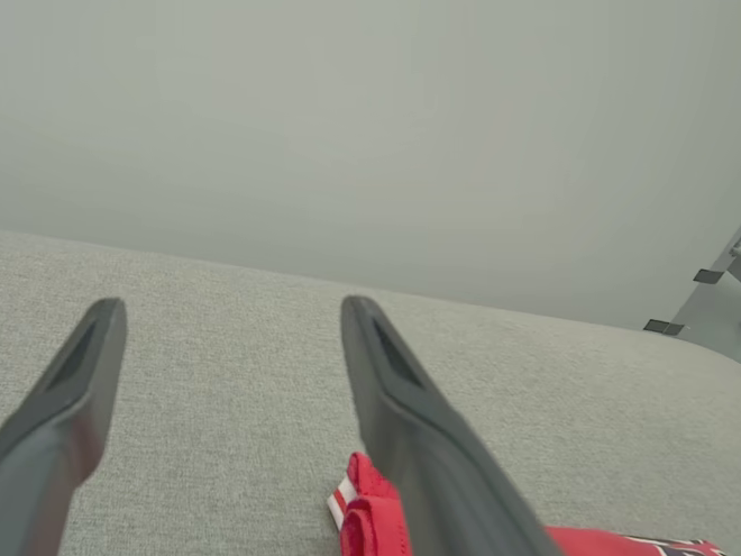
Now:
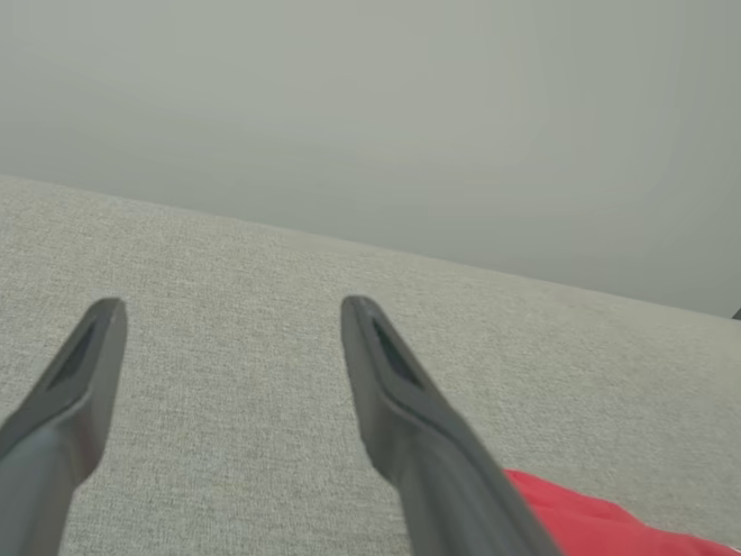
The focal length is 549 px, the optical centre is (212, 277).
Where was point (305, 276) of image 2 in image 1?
[232, 307]
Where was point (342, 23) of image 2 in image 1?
[266, 71]
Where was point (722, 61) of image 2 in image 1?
[607, 98]
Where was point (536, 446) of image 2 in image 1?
hidden
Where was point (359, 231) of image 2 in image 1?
[294, 262]
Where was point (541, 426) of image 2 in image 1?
hidden
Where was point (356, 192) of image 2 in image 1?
[289, 226]
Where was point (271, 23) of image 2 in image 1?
[199, 71]
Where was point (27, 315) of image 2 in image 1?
out of view
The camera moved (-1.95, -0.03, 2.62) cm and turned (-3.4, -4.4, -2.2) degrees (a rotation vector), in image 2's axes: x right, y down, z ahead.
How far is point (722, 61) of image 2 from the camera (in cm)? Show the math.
Match in image 1: (607, 98)
Lens distortion: too large to triangulate
Estimated depth ≈ 55.8 cm
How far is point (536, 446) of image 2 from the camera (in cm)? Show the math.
Match in image 1: hidden, so can't triangulate
Estimated depth ≈ 28.4 cm
